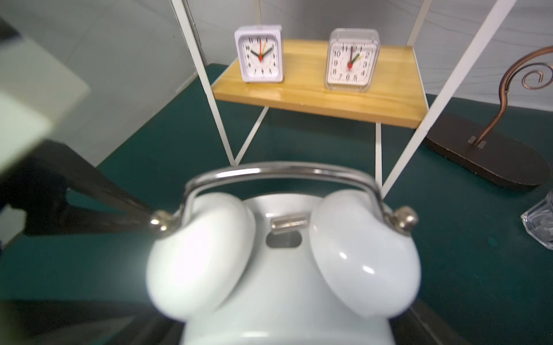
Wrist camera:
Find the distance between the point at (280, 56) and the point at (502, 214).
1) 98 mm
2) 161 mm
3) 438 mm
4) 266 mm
3)
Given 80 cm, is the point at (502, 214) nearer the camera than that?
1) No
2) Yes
2)
